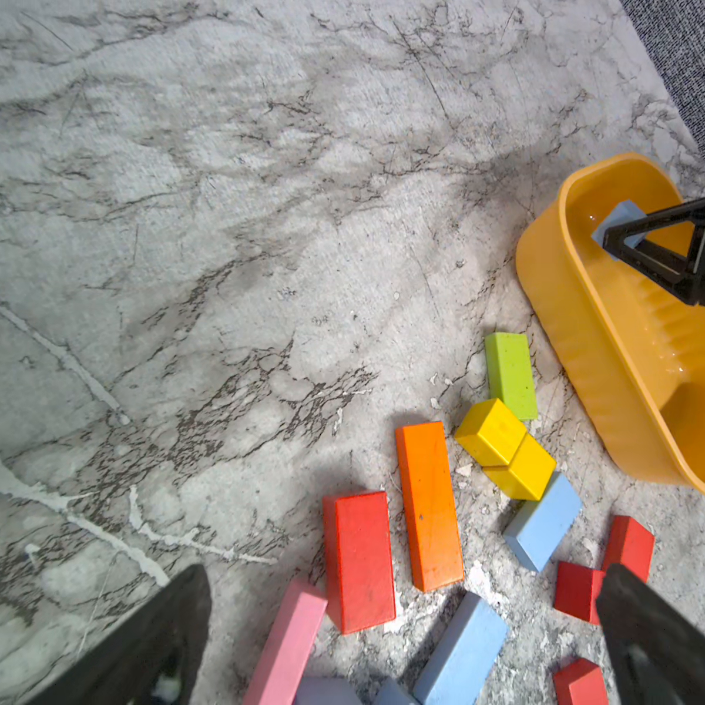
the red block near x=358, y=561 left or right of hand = left
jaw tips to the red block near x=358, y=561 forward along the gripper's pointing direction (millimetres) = 68
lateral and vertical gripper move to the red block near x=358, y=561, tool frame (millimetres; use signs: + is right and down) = (-19, 82)
